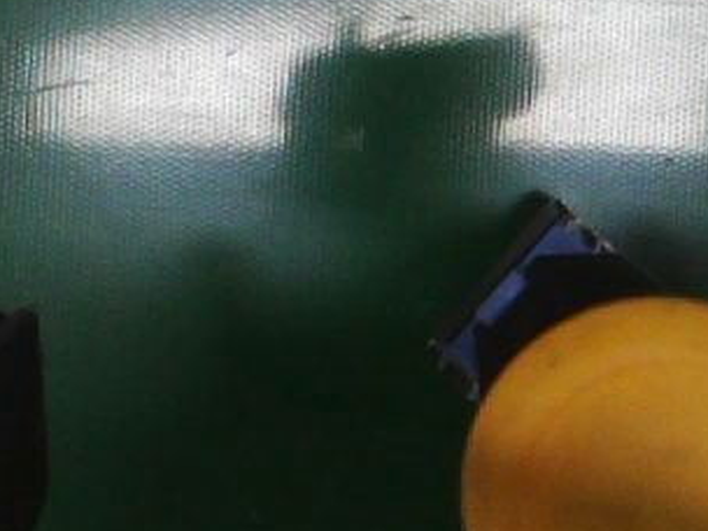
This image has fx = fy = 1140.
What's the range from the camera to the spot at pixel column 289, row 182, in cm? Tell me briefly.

Roughly 18.0 centimeters.

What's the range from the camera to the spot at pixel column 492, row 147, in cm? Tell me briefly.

Roughly 17.7 centimeters.

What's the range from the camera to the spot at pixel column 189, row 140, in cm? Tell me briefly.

Roughly 18.0 centimeters.

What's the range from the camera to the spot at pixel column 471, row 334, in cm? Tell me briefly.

Roughly 16.9 centimeters.

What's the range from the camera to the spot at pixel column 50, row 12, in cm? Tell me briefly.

Roughly 17.9 centimeters.

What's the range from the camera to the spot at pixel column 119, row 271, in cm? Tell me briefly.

Roughly 18.4 centimeters.

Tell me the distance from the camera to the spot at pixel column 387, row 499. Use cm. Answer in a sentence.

The depth is 18.5 centimeters.

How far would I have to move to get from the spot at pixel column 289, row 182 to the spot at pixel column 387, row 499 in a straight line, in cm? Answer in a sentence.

The distance is about 5.2 centimeters.

